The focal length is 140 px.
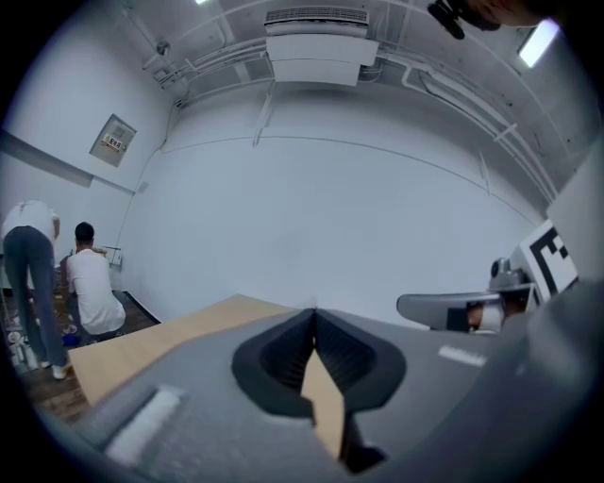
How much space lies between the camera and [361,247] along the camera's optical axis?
0.92 meters

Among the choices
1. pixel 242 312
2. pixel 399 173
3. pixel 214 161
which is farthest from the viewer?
pixel 214 161

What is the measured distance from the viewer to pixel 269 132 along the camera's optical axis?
1.06m

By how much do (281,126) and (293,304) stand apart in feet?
4.86

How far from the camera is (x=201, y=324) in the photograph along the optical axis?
1.555 ft

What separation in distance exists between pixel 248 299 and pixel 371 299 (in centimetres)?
82.8

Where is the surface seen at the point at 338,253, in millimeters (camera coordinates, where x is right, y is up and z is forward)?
(219, -81, 922)

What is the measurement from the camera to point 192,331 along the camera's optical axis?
41.3 centimetres

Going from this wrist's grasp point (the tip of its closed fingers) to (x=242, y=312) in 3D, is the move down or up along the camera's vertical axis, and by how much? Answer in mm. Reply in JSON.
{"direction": "down", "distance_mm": 336}

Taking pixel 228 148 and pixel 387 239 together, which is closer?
pixel 387 239

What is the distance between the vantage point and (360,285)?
0.89 m

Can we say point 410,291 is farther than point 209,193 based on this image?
No

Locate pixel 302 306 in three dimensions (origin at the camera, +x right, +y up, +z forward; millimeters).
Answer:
(-18, -434, 898)

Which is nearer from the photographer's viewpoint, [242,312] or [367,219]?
[242,312]

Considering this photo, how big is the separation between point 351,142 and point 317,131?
0.30 meters

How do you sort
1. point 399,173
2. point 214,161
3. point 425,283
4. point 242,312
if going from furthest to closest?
point 214,161
point 399,173
point 425,283
point 242,312

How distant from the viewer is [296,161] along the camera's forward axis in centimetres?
101.1

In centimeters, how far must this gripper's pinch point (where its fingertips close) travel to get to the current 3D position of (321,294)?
85.1

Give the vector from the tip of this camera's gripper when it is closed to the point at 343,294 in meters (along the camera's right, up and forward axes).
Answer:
(0.242, -0.302, 0.781)

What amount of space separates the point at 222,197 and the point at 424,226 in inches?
62.71

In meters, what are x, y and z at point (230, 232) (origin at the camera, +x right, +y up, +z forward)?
(-0.551, 0.064, 0.984)

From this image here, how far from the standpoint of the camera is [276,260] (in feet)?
3.09

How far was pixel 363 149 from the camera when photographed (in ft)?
3.25

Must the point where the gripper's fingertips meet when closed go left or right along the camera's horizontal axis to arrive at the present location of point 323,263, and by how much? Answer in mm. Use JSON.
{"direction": "right", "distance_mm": 111}

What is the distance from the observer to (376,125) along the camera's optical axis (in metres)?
1.02

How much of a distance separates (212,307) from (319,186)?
3.328ft

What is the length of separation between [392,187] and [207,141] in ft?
5.80
